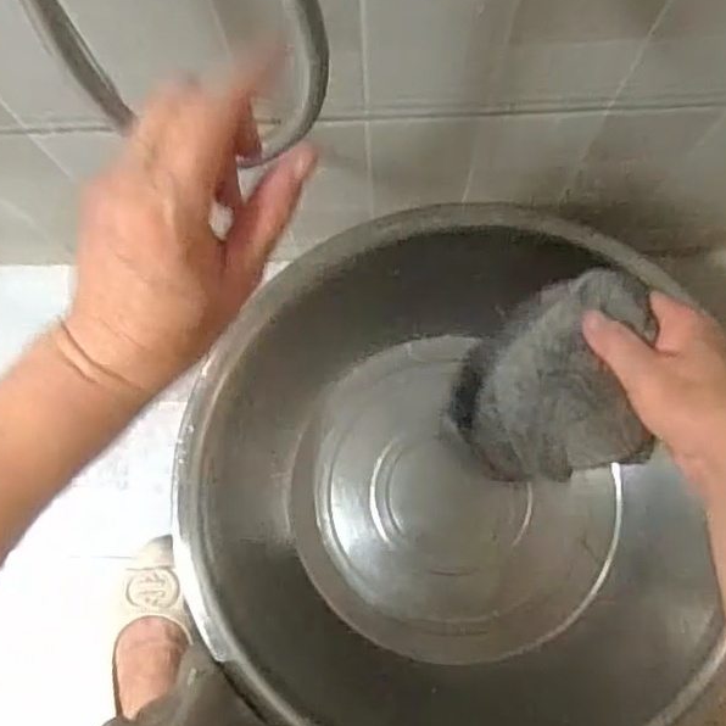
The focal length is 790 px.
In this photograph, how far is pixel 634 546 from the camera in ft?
2.382

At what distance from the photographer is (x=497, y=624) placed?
29.15 inches

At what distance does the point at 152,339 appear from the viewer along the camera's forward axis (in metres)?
0.298

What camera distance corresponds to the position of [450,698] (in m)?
0.721

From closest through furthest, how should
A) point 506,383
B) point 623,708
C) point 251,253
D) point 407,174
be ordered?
point 251,253 → point 506,383 → point 407,174 → point 623,708

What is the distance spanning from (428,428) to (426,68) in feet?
1.253

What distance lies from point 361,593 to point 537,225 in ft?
1.204

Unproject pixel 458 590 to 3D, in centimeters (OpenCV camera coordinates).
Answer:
(9.0, 21.6, 75.1)

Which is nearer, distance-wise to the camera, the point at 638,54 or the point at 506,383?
the point at 638,54

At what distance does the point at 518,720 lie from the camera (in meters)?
0.707

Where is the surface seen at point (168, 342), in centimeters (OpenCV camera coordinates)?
(-7.5, -0.8, 30.0)

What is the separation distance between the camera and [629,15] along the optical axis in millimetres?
418

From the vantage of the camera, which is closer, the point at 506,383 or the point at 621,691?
the point at 506,383

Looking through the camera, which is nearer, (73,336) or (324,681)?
(73,336)

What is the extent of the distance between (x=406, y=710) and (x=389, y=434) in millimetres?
255

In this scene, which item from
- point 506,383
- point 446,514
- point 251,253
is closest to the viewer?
point 251,253

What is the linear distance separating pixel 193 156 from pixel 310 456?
0.504m

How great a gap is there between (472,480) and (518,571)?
0.095m

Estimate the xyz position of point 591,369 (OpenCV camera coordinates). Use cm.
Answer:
(13.0, 0.4, 46.4)

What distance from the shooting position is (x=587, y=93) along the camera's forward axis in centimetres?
49.0

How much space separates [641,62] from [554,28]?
0.065m

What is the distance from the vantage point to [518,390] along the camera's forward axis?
0.506m

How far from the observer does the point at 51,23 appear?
339mm
